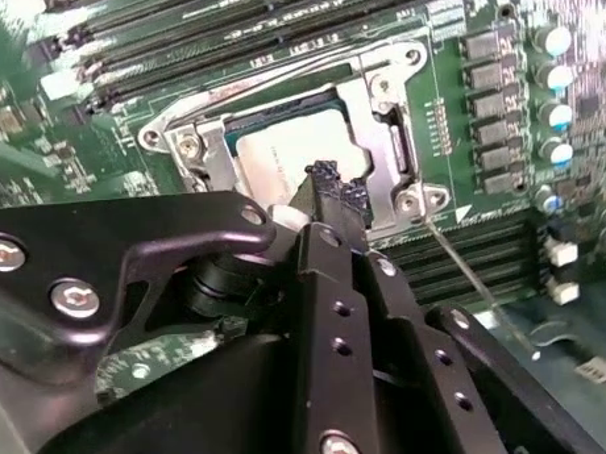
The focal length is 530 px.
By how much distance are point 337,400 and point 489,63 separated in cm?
14.1

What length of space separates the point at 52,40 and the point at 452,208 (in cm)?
15.2

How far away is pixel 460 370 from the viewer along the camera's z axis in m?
0.093

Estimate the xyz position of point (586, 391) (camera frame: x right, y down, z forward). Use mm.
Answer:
(104, 61, 193)

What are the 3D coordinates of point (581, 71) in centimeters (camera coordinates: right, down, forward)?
(9.6, -5.4, 18.4)

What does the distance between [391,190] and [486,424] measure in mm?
119

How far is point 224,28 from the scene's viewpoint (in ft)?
0.543

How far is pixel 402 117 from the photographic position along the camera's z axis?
0.596ft

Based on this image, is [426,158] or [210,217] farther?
[426,158]

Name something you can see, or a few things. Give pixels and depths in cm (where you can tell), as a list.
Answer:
- cover (368, 129): 17.9 cm
- thin wire locking lever (473, 280)

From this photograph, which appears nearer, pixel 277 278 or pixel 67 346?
pixel 67 346

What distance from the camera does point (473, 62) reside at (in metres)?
0.179

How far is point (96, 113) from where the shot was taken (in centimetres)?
17.8

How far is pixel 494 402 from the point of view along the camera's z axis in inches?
4.09

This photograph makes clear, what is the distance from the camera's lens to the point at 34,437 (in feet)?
0.201

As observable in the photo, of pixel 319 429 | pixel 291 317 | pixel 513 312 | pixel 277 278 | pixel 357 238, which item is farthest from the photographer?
pixel 513 312

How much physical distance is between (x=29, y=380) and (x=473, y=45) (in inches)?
6.22

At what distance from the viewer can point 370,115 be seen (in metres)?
0.177
